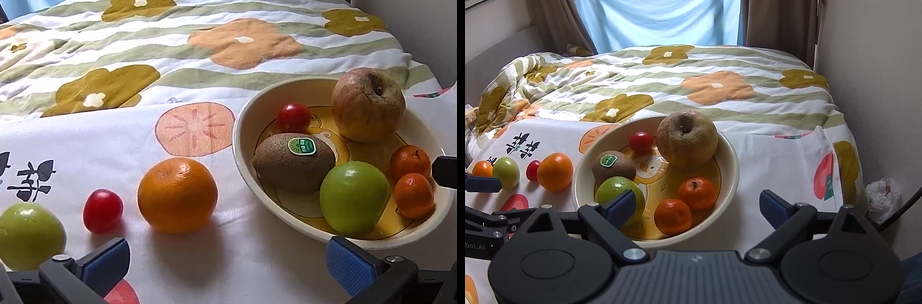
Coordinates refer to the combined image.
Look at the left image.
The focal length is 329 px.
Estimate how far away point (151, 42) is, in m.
0.815
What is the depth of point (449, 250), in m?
0.225
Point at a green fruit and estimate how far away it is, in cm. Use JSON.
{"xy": [29, 236], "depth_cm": 19.1}
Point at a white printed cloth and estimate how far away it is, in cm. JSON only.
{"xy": [57, 148], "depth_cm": 30.6}
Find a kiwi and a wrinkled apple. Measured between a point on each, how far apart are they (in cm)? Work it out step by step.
Kiwi: at (293, 161), depth ≈ 23.9 cm
Wrinkled apple: at (368, 104), depth ≈ 25.7 cm
Offset in the image plane ≈ 8.6 cm
Depth offset = 25.7 − 23.9 = 1.8 cm
Straight-line distance = √(offset in the image plane² + depth offset²) = √(8.6² + 1.8²) = 8.8 cm
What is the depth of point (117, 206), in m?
0.240
